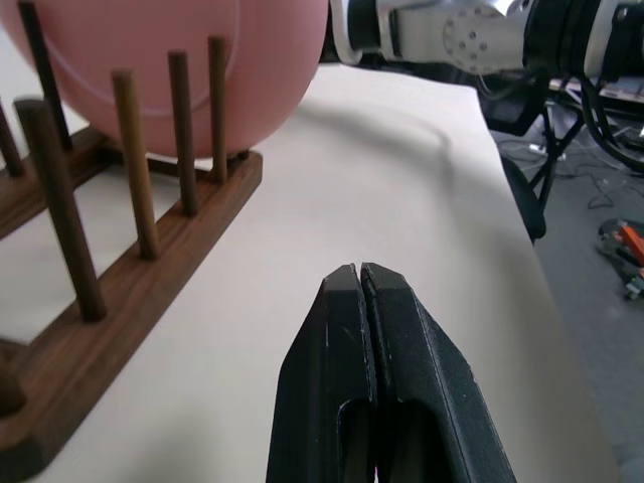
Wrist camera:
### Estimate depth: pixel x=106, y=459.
roughly 12.7 centimeters

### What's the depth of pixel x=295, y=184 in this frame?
roughly 28.8 centimeters

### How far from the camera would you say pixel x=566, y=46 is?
roughly 27.3 centimeters

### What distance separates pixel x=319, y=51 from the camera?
roughly 21.4 centimeters

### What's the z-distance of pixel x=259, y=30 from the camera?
roughly 19.3 centimeters

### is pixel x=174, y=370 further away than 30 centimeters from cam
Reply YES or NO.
NO

